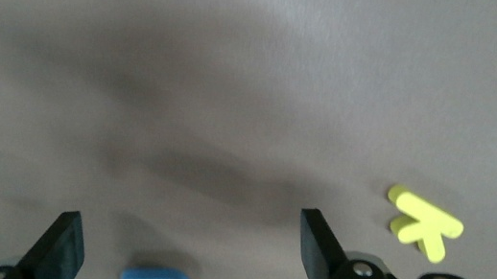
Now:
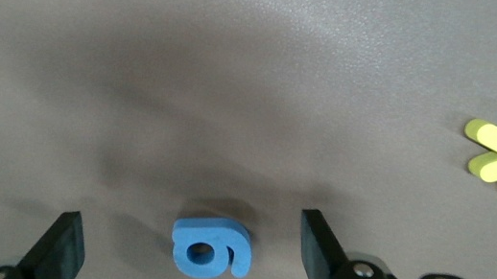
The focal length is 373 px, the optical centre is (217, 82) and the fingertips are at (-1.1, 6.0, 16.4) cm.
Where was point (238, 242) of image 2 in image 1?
out of view
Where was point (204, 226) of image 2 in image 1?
[150, 278]
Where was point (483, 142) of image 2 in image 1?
[401, 207]
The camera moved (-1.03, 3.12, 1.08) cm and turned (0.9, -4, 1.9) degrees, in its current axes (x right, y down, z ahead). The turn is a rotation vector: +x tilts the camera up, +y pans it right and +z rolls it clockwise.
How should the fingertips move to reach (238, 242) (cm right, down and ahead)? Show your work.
Same point in image 1: out of view, so can't triangulate
Estimated depth ~ 15.4 cm
Right of the camera = (x - centre x) * depth / focal length = (238 - 217) * 15.4 / 373 = 0.9 cm
Down from the camera = (y - centre y) * depth / focal length = (242 - 82) * 15.4 / 373 = 6.6 cm
From the fingertips = (right, down, depth) - fingertips = (0.9, 6.6, 15.4) - (-1.1, 6.0, 16.4) = (2.0, 0.6, -1.0) cm
Between the fingers? yes
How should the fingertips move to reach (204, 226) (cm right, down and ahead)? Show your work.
Same point in image 1: (150, 278)
Lens distortion: small
With the camera's turn undone = (150, 278) rotated by (-0.9, 4, -1.9) degrees = (183, 285)
Disparity in y = 285 - 226 = 59 px
Pixels from centre = 285 - 82 = 203 px
Depth = (focal length * move down - pixels from centre * move ahead) / disparity = (373 * 3.12 - 203 * 1.08) / 59 = (1163.76 - 219.24) / 59 = 944.52 / 59 = 16.0 cm
Right of the camera = (x - centre x) * depth / focal length = (204 - 217) * 16.0 / 373 = -0.6 cm
Down from the camera = (y - centre y) * depth / focal length = (226 - 82) * 16.0 / 373 = 6.2 cm
From the fingertips = (right, down, depth) - fingertips = (-0.6, 6.2, 16.0) - (-1.1, 6.0, 16.4) = (0.5, 0.2, -0.4) cm
Between the fingers? yes
